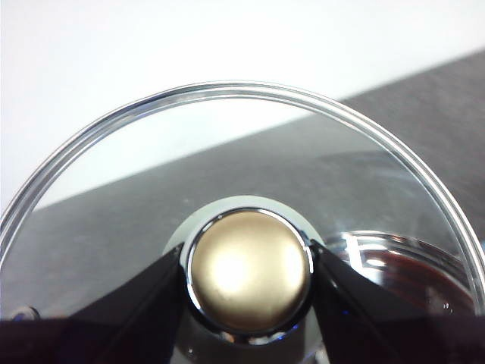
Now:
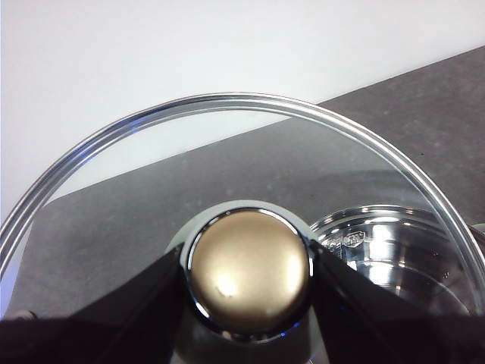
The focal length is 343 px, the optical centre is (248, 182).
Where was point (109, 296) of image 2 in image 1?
on the gripper
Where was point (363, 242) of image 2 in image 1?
hidden
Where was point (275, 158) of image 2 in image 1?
[255, 173]
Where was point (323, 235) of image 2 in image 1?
hidden
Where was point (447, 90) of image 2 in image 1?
[427, 103]
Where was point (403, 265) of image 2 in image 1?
hidden
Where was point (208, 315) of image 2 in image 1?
moved
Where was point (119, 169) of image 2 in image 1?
[89, 186]
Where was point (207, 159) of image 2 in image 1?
[183, 174]
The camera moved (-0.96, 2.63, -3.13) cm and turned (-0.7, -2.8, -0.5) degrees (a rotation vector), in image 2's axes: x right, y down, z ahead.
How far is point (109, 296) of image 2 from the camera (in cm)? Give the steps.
Match in image 1: it moves with the camera, so can't triangulate
Estimated depth ≈ 8.9 cm
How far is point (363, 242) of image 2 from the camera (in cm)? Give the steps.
Match in image 1: hidden, so can't triangulate
Estimated depth ≈ 38.8 cm
